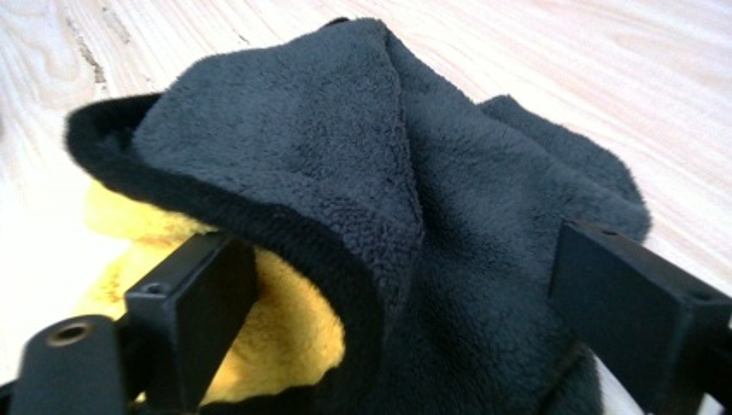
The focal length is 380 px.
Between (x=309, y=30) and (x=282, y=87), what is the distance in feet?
0.419

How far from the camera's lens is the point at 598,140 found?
6.20 inches

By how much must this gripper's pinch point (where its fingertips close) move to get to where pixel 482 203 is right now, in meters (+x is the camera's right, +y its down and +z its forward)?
(0.027, -0.008, 0.003)

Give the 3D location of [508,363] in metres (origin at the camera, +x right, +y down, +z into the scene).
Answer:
(0.033, 0.036, 0.087)

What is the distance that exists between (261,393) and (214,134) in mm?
68

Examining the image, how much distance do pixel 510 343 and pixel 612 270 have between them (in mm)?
30

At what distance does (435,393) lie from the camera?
9.1 cm

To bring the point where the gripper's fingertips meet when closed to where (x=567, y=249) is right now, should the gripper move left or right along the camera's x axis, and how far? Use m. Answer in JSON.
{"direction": "right", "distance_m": 0.037}

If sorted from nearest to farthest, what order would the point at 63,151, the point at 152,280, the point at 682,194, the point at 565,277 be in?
the point at 152,280 < the point at 565,277 < the point at 682,194 < the point at 63,151

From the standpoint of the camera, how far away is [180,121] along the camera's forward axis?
109 mm

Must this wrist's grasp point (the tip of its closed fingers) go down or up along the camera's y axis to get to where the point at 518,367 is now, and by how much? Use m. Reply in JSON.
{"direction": "down", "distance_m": 0.030}

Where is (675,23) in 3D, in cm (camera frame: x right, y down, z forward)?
(16.0, -9.5, 19.3)

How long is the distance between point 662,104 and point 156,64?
10.34 inches

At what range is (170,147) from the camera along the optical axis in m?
0.098

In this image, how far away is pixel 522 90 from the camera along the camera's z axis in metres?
0.178

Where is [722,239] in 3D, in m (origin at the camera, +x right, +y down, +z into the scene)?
(0.124, 0.011, 0.130)

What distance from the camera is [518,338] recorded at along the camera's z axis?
3.53 inches

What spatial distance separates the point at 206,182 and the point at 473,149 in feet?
0.279

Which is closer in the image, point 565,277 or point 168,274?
point 168,274

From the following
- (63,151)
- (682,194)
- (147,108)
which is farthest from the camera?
(63,151)

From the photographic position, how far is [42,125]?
0.657 ft

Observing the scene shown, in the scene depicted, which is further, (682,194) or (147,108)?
(682,194)

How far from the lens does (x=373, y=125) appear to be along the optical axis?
9.8 centimetres

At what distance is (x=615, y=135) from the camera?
0.158 metres

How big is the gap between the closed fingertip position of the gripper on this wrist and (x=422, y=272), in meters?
0.015

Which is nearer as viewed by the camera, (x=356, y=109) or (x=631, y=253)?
(x=631, y=253)

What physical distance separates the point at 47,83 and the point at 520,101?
265mm
